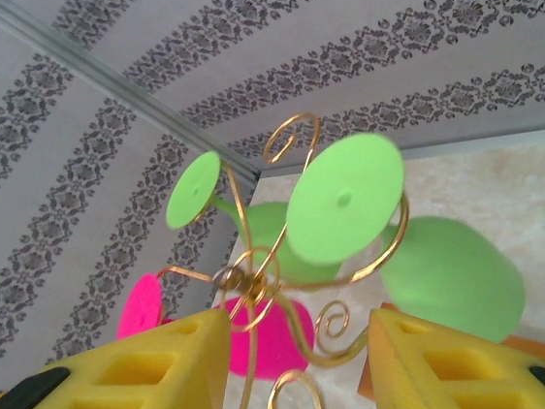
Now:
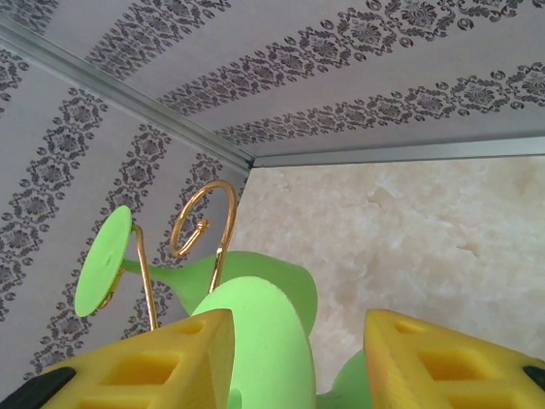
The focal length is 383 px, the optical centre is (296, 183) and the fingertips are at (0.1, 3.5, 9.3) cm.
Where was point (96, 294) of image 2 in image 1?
[188, 213]
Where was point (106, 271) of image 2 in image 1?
[195, 198]
